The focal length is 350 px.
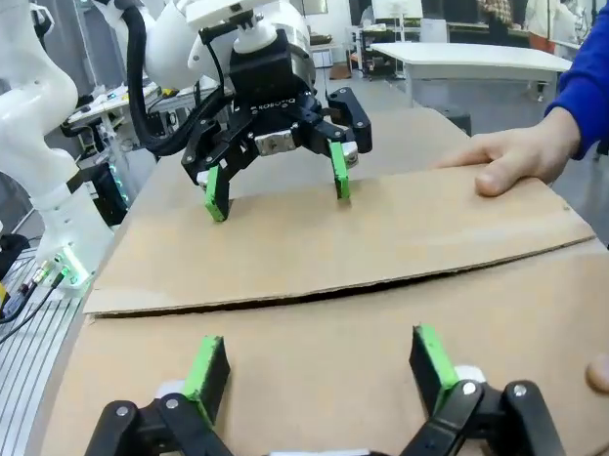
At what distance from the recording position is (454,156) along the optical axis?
0.945 ft

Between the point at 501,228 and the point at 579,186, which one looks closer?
the point at 501,228

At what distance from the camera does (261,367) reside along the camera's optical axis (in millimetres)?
142

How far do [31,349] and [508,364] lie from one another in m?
0.67

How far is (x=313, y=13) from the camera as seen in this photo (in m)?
4.29

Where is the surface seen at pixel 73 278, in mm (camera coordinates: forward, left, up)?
(559, 430, -92)

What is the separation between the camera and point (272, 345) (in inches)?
5.99

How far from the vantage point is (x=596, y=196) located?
1.78 metres

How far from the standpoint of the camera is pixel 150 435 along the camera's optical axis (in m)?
0.09

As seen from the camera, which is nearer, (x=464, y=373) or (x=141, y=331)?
(x=464, y=373)

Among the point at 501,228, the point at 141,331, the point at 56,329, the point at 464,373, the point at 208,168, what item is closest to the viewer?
the point at 464,373

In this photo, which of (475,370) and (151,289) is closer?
(475,370)

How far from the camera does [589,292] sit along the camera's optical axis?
0.14 meters

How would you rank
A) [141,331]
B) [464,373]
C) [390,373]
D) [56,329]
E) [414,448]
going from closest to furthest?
[414,448] < [464,373] < [390,373] < [141,331] < [56,329]

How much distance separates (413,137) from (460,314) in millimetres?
512

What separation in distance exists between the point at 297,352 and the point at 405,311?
0.05 meters

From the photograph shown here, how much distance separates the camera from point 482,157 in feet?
0.93

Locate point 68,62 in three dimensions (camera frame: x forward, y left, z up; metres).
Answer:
(2.967, 2.567, 1.840)

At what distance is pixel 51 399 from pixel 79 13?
14.456 feet

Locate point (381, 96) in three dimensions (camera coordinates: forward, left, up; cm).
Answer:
(344.8, -79.9, 137.1)

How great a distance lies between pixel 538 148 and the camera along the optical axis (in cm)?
25.0

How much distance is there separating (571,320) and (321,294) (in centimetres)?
13.5

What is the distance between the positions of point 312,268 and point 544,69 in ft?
5.61
